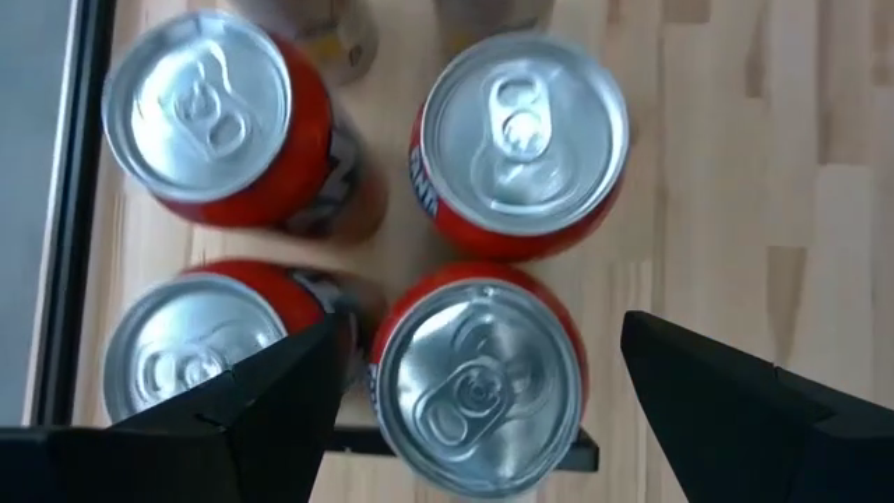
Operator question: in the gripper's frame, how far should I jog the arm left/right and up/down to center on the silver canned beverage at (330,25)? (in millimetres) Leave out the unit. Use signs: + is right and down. [-63, -82]
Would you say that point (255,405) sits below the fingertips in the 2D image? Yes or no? yes
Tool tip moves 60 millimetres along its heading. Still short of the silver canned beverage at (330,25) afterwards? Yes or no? yes
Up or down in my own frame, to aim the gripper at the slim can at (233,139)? up
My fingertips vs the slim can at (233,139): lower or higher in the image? lower
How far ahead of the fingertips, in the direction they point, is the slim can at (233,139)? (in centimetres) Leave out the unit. 2.8
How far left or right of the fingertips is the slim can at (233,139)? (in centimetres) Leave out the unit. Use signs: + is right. -6.9
